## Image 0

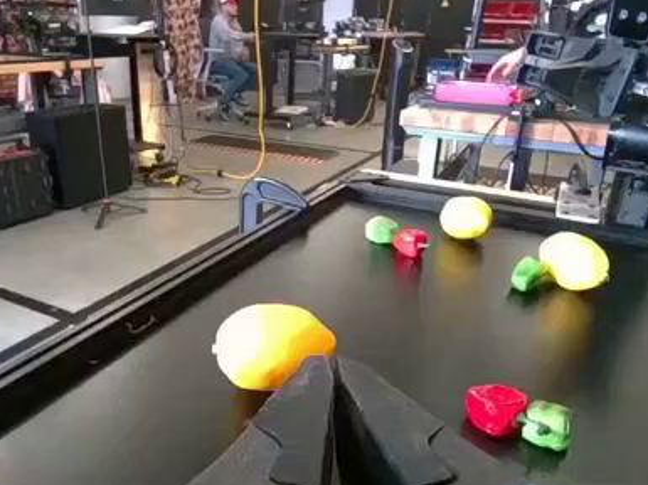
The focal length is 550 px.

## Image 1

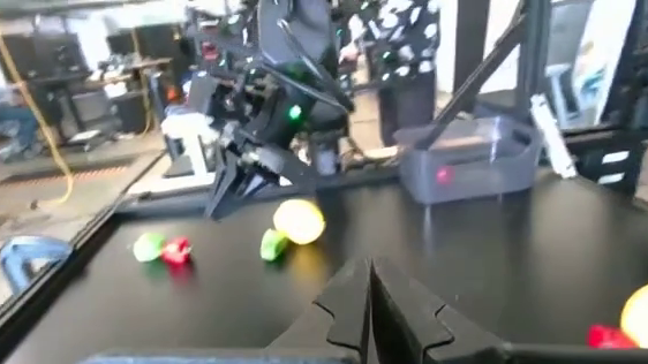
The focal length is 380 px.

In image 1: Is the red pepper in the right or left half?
left

